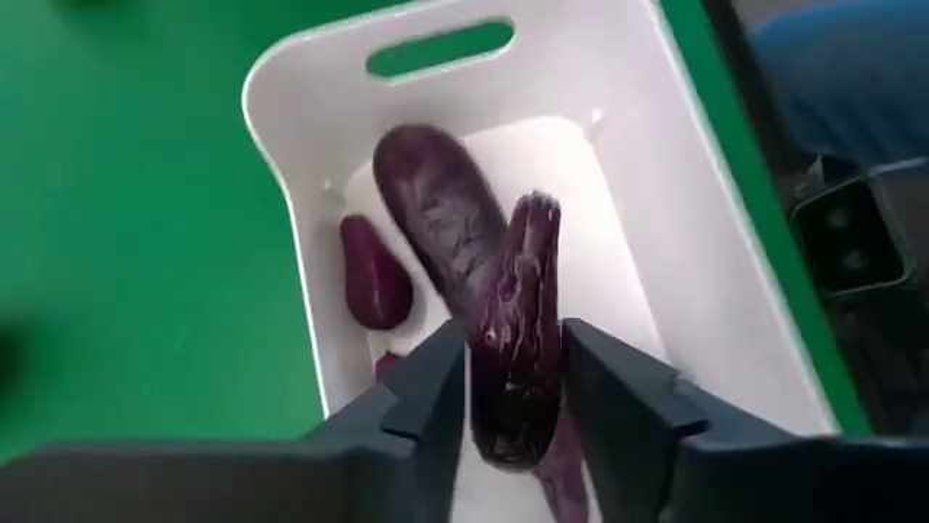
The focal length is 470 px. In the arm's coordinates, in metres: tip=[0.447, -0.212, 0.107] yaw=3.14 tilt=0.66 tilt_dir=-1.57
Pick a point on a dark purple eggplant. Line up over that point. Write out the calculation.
Dark purple eggplant: pixel (518, 342)
Spot straight below the gripper: (512, 348)
Error right in the image ≈ 0.001 m
Error up in the image ≈ 0.000 m
Image right, in the arm's axes = (cos(yaw), sin(yaw)) = (cos(3.14), sin(3.14)) = (-1.000, 0.002)
Image up, in the arm's axes = (-sin(yaw), cos(yaw)) = (-0.002, -1.000)
Move = error right · image right + error up · image up = 0.001 · (-1.000, 0.002) + 0.000 · (-0.002, -1.000) = (-0.001, 0.000) m
Target = tip + move = (0.447, -0.212) + (-0.001, 0.000) = (0.446, -0.212) m
Length of the move = √((-0.001)² + 0.000²) = 0.001 m
Lined up already (within 0.02 m)? 0.001 < 0.02, so yes
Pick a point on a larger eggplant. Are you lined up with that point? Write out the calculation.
Larger eggplant: pixel (434, 218)
Spot straight below the gripper: (512, 348)
Error right in the image ≈ -0.023 m
Error up in the image ≈ 0.058 m
Image right, in the arm's axes = (cos(yaw), sin(yaw)) = (cos(3.14), sin(3.14)) = (-1.000, 0.002)
Image up, in the arm's axes = (-sin(yaw), cos(yaw)) = (-0.002, -1.000)
Move = error right · image right + error up · image up = -0.023 · (-1.000, 0.002) + 0.058 · (-0.002, -1.000) = (0.023, -0.058) m
Target = tip + move = (0.447, -0.212) + (0.023, -0.058) = (0.470, -0.270) m
Length of the move = √(0.023² + (-0.058)²) = 0.062 m
Lined up (within 0.02 m)? 0.062 ≥ 0.02, so no
